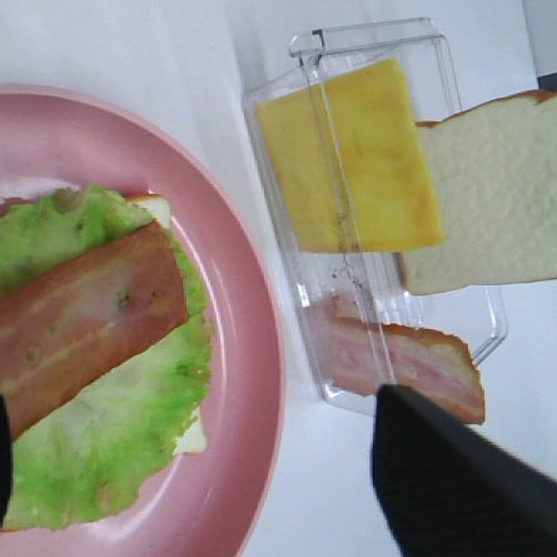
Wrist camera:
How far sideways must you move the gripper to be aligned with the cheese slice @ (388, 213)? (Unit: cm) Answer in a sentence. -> The left/right gap between the gripper fingers and the cheese slice measures 9.1 centimeters to the right.
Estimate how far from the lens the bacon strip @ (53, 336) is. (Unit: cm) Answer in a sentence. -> The bacon strip @ (53, 336) lies at roughly 20.1 centimeters from the camera.
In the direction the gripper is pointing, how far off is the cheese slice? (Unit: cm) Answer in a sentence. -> In the pointing direction, the distance still to close between the jaws and the cheese slice is 16.1 centimeters.
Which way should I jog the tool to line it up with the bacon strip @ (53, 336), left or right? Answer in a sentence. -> Compared with the jaws, the bacon strip @ (53, 336) is off to the left.
